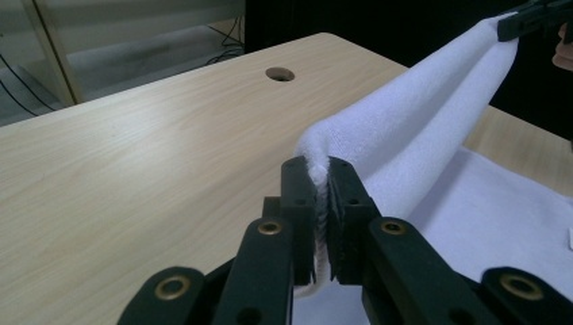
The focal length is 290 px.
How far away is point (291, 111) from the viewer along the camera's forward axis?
41.4 cm

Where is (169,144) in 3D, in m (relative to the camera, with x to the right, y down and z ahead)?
(-0.131, -0.020, 0.331)

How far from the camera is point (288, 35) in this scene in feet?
4.227

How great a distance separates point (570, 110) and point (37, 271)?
935 millimetres

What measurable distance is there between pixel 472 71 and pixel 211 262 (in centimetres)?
28.1

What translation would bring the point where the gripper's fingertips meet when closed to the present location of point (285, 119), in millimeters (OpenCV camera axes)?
(-10, -64, 286)

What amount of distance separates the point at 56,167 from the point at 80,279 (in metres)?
0.129

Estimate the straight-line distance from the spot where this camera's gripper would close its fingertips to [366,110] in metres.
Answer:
0.061

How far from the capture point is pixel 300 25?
123.2cm

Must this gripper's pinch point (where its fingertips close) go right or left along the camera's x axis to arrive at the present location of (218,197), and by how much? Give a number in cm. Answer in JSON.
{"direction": "left", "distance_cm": 7.7}

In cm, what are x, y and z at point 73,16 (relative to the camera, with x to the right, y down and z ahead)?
(-84.8, -58.1, 116.3)

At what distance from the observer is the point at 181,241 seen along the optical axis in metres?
0.248

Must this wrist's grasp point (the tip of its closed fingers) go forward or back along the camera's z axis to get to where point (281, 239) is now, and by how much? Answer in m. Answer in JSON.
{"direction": "back", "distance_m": 0.047}

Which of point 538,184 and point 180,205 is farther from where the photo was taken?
point 538,184

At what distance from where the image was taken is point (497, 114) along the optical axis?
1.667 ft

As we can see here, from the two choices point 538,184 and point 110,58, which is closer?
point 538,184

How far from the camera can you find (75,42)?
3.981 feet

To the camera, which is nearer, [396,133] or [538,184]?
[396,133]

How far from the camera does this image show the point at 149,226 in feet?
0.831

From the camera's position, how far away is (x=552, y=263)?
0.292 meters

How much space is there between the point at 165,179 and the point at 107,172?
5.7 centimetres

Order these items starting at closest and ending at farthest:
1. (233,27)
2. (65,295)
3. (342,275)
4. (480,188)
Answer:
(342,275) < (65,295) < (480,188) < (233,27)

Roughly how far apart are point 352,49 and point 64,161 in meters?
0.545

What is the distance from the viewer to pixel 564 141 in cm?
47.4

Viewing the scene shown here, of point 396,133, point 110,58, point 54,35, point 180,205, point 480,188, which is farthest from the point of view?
point 110,58

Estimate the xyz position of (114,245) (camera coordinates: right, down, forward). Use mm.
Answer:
(-139, 68, 237)
